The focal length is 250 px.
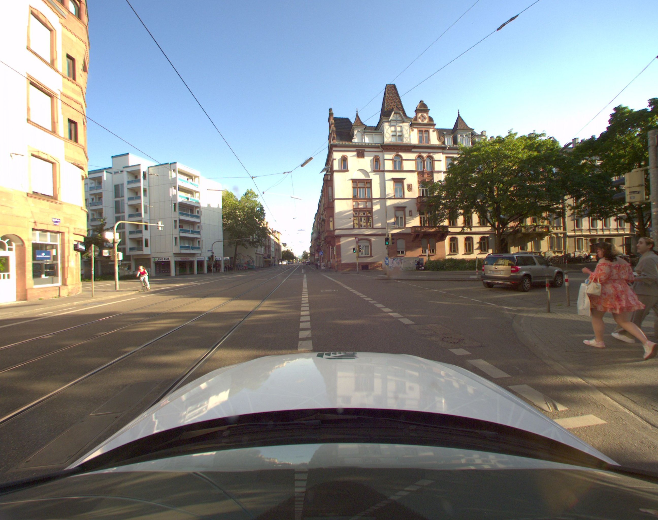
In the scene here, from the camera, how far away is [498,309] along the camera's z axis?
23.5ft

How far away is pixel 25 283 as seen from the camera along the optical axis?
11.6 metres

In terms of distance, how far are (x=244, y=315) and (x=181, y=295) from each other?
7.47m

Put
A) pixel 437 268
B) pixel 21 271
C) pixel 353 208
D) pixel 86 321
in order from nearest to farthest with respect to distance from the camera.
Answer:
pixel 86 321
pixel 21 271
pixel 437 268
pixel 353 208

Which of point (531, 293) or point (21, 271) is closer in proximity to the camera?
point (531, 293)

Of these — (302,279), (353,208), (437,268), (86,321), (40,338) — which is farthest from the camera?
(353,208)

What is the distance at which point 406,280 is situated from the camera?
16.3m

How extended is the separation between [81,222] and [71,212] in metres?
0.91

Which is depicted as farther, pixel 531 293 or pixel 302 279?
pixel 302 279

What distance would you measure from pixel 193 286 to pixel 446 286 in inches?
705

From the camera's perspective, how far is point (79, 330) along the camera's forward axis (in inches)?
244

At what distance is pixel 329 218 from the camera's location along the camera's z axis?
115 feet

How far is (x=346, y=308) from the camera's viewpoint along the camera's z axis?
298 inches

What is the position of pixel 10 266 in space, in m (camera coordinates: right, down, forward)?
(-15.20, 0.37, 11.57)

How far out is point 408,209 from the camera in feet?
112

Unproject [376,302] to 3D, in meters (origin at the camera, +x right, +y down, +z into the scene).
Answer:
(1.51, 1.51, 8.62)

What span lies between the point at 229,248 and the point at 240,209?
13252 mm

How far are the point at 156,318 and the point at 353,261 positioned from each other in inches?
1071

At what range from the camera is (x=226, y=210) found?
2295 inches

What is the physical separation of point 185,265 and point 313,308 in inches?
2194

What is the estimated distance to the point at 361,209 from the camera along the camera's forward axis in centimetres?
3360

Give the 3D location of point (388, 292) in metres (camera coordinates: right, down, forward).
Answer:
(2.49, 1.50, 11.16)

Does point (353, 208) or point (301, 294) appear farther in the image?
point (353, 208)
